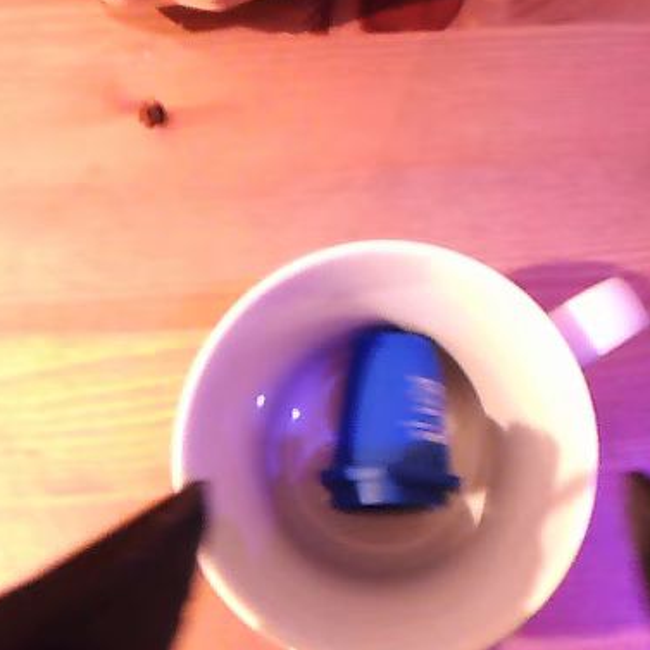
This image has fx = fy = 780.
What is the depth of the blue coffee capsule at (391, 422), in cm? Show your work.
True size ≈ 4.5 cm
Edges: (391, 330), (391, 507)
Apparent size = 507 - 330 = 177 px
Distance = focal length · true size / apparent size = 780 · 4.5 / 177 = 19.8 cm
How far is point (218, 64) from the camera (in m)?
0.253
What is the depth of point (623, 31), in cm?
25.6
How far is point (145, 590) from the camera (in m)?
0.107
